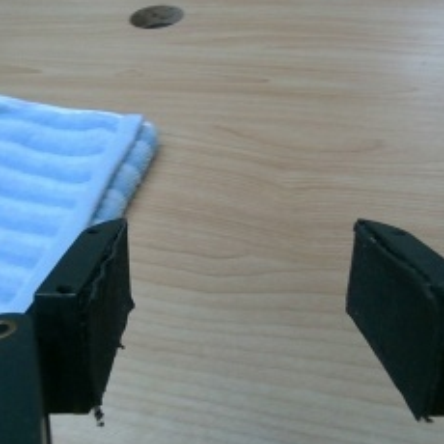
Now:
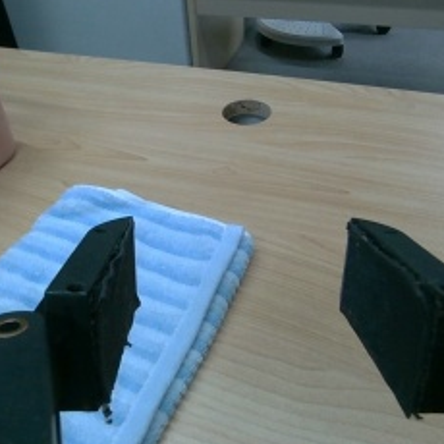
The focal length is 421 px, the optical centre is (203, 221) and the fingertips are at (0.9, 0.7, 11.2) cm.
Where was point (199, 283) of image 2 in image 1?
[89, 178]
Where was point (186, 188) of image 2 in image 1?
[84, 94]
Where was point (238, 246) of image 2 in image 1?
[136, 136]
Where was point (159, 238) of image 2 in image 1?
[45, 140]
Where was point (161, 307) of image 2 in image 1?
[43, 210]
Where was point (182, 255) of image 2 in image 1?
[72, 154]
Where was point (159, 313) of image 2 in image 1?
[41, 215]
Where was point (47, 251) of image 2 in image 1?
out of view
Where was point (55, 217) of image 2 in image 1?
out of view
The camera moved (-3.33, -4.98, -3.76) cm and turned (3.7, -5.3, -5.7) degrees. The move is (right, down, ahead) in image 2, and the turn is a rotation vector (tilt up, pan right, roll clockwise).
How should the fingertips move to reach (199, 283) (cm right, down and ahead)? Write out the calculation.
In image 1: (89, 178)
Lens distortion: small
Corrected for the turn = (89, 178) rotated by (-3.7, 5.3, 5.7) degrees = (134, 197)
Disparity in y = 197 − 283 = -86 px
Pixels from centre = 197 − 221 = -24 px
Depth = (focal length × move down − pixels from centre × move ahead) / disparity = (421 × (-4.98) − (-24) × (-3.76)) / (-86) = (-2096.58 − 90.24) / (-86) = -2186.82 / (-86) = 25.4 cm
Right of the camera = (x − centre x) × depth / focal length = (199 − 203) × 25.4 / 421 = -0.2 cm
Down from the camera = (y − centre y) × depth / focal length = (283 − 221) × 25.4 / 421 = 3.7 cm
From the fingertips = (right, down, depth) − fingertips = (-0.2, 3.7, 25.4) − (0.9, 0.7, 11.2) = (-1.1, 3.0, 14.2) cm
Is that point where the fingertips would close? no
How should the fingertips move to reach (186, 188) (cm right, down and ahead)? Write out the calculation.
In image 1: (84, 94)
Lens distortion: small
Corrected for the turn = (84, 94) rotated by (-3.7, 5.3, 5.7) degrees = (138, 117)
Disparity in y = 117 − 188 = -71 px
Pixels from centre = 117 − 221 = -104 px
Depth = (focal length × move down − pixels from centre × move ahead) / disparity = (421 × (-4.98) − (-104) × (-3.76)) / (-71) = (-2096.58 − 391.04) / (-71) = -2487.62 / (-71) = 35.0 cm
Right of the camera = (x − centre x) × depth / focal length = (186 − 203) × 35.0 / 421 = -1.4 cm
Down from the camera = (y − centre y) × depth / focal length = (188 − 221) × 35.0 / 421 = -2.7 cm
From the fingertips = (right, down, depth) − fingertips = (-1.4, -2.7, 35.0) − (0.9, 0.7, 11.2) = (-2.3, -3.4, 23.8) cm
Is that point where the fingertips would close? no
